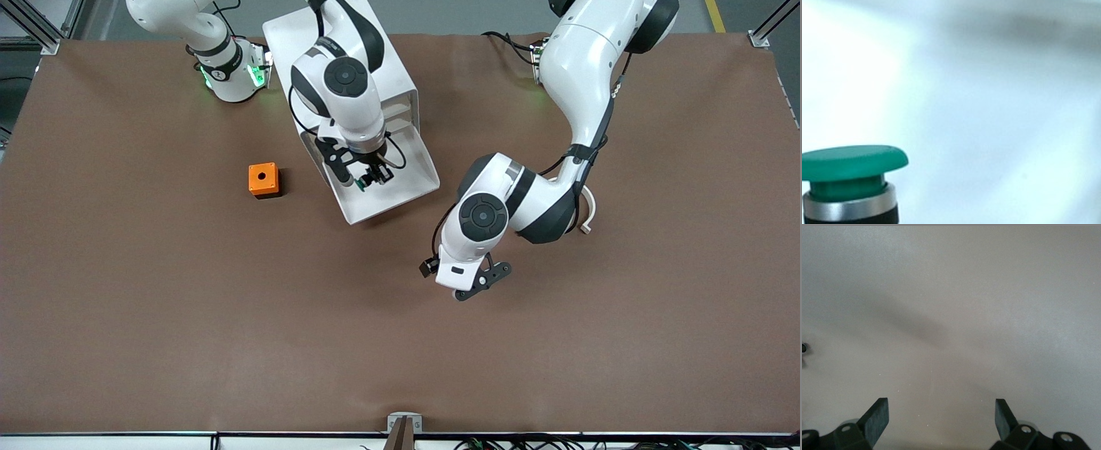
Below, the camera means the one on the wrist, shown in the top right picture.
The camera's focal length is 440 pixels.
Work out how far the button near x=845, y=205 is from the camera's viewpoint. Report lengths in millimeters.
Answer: 118 mm
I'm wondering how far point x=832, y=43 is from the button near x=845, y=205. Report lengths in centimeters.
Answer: 16.4 cm
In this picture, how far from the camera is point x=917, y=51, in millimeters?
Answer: 272 mm
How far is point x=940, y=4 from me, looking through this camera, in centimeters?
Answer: 27.5 cm
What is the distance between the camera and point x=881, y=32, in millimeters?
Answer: 268 mm
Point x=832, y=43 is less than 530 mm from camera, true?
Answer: Yep
